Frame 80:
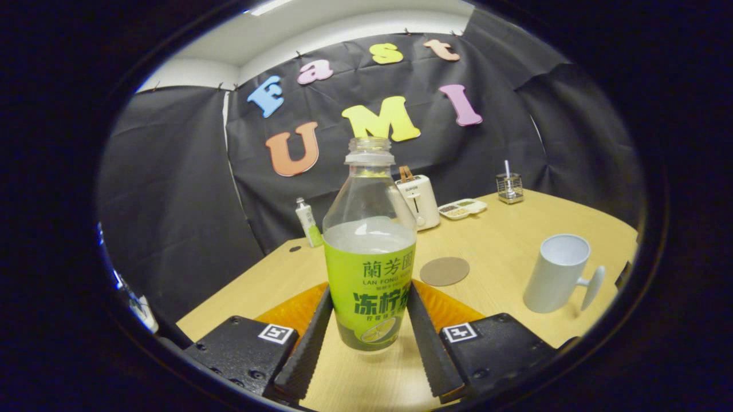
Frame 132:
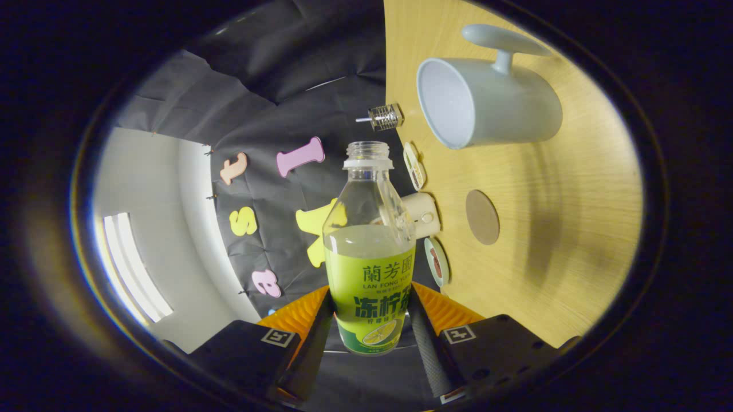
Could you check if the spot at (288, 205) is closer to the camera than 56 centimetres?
No
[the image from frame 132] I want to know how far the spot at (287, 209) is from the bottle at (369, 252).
92.4 centimetres
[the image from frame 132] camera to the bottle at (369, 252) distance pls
9.2 centimetres
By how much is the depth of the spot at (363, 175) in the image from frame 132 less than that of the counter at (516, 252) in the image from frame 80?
16.1 centimetres
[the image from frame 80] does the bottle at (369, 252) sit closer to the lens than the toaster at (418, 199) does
Yes
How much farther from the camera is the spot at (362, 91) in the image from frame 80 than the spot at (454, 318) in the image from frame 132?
67.7 centimetres
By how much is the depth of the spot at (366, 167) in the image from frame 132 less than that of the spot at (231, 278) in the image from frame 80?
48.1 centimetres
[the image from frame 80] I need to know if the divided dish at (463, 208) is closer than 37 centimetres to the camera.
No
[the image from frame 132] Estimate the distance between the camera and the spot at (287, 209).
90.3 centimetres
